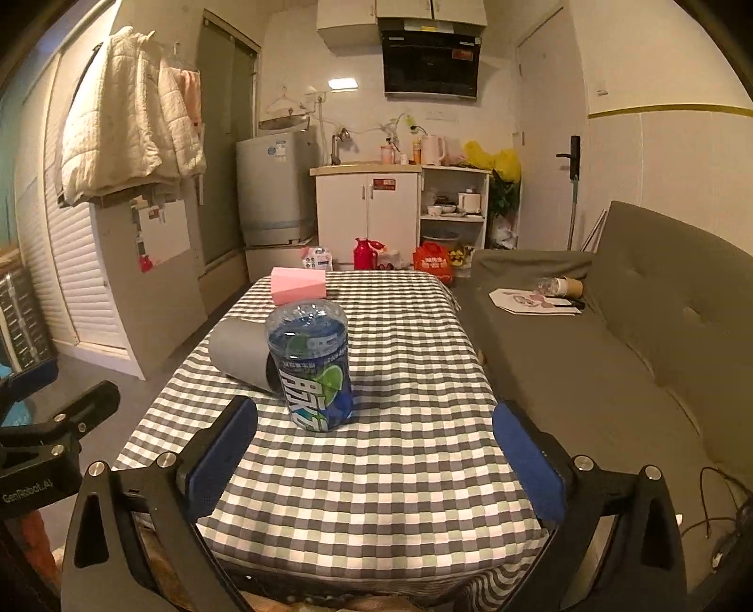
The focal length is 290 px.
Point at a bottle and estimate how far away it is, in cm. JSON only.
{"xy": [307, 334], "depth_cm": 22.3}
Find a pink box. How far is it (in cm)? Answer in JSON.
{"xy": [291, 283], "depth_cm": 47.5}
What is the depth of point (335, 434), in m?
0.250
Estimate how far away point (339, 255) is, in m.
2.018
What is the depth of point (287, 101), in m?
1.836
